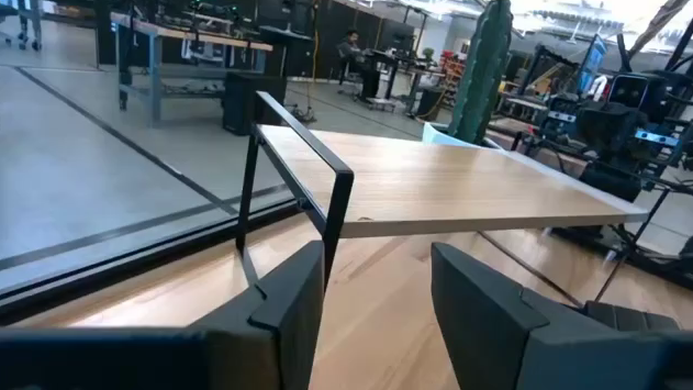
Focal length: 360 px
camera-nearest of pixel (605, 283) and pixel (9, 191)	Pixel (605, 283)
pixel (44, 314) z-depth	270 mm
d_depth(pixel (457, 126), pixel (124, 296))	305 mm
